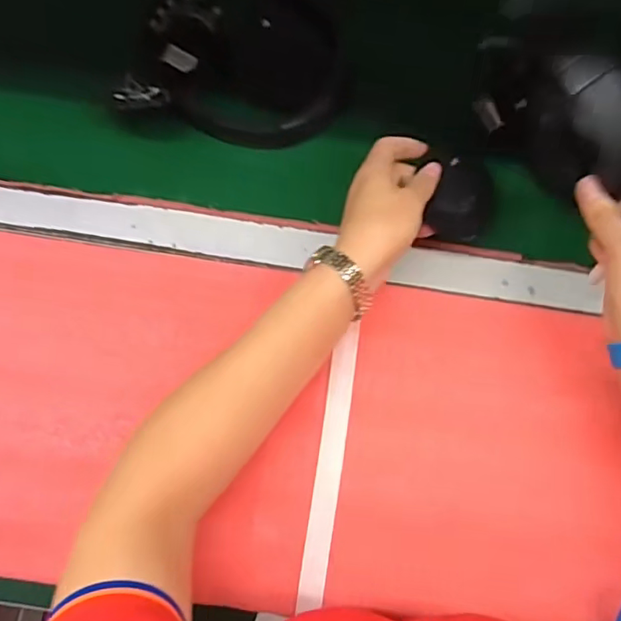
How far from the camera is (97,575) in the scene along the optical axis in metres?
0.28

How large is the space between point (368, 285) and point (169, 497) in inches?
7.49

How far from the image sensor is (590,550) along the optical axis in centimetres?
36.0

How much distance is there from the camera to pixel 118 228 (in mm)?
490

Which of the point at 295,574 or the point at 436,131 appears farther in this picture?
the point at 436,131

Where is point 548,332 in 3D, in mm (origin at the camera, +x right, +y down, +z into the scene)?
(192, 18, 407)

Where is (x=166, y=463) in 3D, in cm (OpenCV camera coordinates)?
(-8.4, 9.3, 31.3)

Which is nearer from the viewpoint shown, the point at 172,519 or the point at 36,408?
the point at 172,519

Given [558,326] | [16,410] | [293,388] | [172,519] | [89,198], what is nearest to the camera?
[172,519]

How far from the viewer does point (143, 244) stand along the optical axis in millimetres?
487

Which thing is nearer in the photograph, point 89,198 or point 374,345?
point 374,345

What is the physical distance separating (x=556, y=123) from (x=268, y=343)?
260 millimetres

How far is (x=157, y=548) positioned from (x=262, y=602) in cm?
12.8

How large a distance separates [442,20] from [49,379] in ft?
1.41

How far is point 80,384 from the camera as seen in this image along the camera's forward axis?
17.86 inches

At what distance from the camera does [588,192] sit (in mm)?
359

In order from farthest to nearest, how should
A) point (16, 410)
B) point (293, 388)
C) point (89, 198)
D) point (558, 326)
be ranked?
point (89, 198)
point (16, 410)
point (558, 326)
point (293, 388)

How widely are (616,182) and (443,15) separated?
0.20 meters

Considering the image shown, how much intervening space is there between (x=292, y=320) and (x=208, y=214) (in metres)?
0.18

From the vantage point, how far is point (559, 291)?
434 millimetres

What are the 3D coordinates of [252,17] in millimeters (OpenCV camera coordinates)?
(-46, -248, 518)

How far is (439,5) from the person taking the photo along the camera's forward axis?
455 mm

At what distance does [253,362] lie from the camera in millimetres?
339
